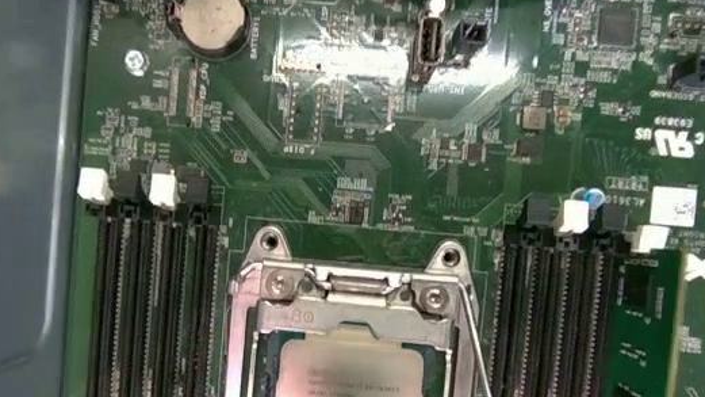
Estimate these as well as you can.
### Which direction, left or right, would a camera pan that heads toward the chip seen at (617, 22)?
right

### Would the chip seen at (617, 22) have to move leftward in the picture to reach its centre?
yes

